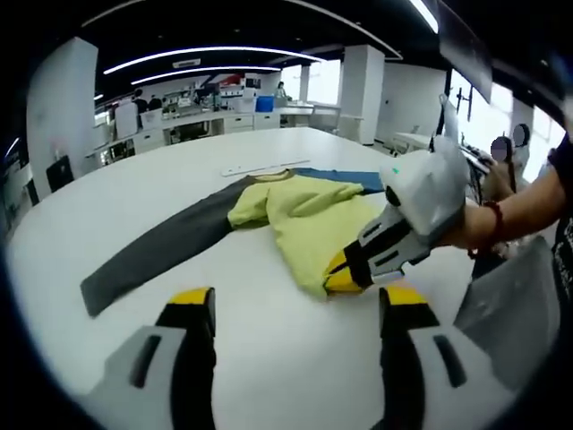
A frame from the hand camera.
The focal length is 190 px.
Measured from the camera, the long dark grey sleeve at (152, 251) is 24.1 cm away.
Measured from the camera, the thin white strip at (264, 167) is 55.0 cm away.
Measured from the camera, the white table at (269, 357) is 14.6 cm away.
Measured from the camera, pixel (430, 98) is 313.1 cm away.
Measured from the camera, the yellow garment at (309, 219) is 33.9 cm away.
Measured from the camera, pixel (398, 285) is 22.5 cm away.
